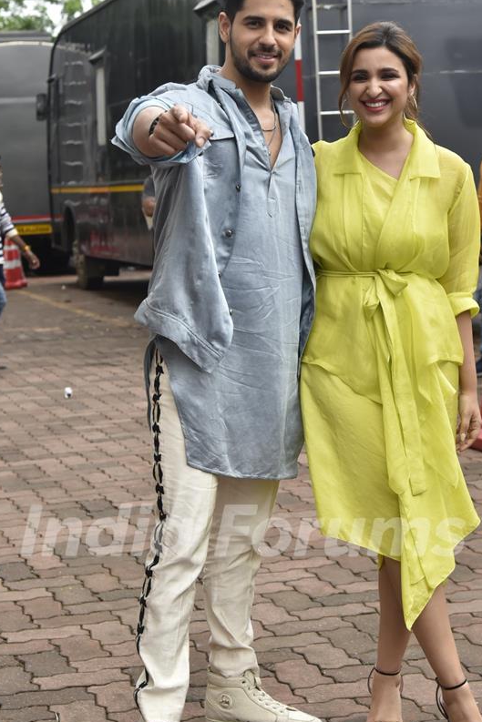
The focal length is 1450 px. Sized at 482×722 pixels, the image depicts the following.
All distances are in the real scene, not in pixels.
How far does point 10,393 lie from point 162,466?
24.3 ft

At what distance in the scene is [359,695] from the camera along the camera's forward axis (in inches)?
172

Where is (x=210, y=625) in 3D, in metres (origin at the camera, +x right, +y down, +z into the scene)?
(-0.09, 0.74, 4.02)

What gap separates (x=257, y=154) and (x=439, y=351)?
2.31ft

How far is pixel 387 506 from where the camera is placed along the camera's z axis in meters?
3.84

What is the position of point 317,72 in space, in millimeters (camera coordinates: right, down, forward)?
(596, -2248, 11353)

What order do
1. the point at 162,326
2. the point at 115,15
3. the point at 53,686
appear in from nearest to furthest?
the point at 162,326 < the point at 53,686 < the point at 115,15

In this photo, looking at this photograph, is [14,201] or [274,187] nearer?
[274,187]

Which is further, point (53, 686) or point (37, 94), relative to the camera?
point (37, 94)

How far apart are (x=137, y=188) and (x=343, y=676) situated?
1111 centimetres

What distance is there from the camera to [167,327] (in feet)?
11.9

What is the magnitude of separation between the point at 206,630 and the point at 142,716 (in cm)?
137

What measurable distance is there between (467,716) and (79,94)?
48.7 feet

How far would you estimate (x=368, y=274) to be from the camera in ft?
12.5

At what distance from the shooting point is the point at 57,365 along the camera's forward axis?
40.9 ft

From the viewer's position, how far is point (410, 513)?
3774mm

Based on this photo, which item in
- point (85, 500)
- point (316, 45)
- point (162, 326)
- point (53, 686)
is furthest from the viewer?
point (316, 45)

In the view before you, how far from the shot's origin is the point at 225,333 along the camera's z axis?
3.62 metres

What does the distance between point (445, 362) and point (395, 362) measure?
0.17 meters

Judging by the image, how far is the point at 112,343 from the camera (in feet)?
45.6

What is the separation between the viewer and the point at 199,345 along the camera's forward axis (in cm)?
362

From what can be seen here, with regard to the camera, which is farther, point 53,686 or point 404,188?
point 53,686

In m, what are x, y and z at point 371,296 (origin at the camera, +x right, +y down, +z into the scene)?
(0.34, -0.17, 3.78)
